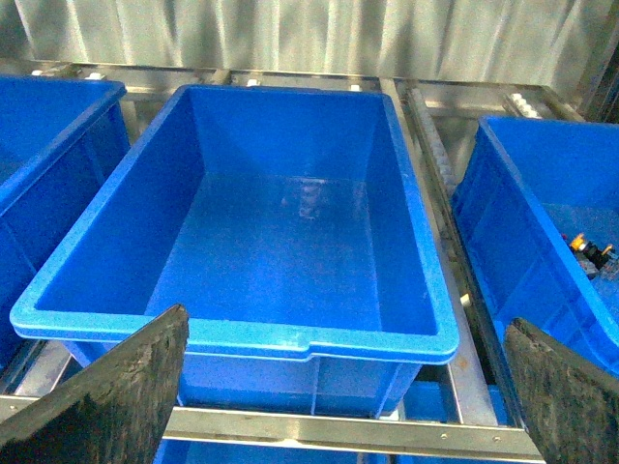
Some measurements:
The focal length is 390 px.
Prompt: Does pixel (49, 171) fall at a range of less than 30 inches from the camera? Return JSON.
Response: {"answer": true}

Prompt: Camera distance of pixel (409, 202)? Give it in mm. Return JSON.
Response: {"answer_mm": 445}

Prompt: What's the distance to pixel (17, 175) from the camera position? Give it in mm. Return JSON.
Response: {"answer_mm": 442}

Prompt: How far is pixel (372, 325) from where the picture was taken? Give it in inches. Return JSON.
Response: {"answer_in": 19.6}

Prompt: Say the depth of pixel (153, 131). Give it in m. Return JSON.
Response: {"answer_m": 0.531}

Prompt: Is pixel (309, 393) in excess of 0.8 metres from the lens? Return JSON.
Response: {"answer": false}

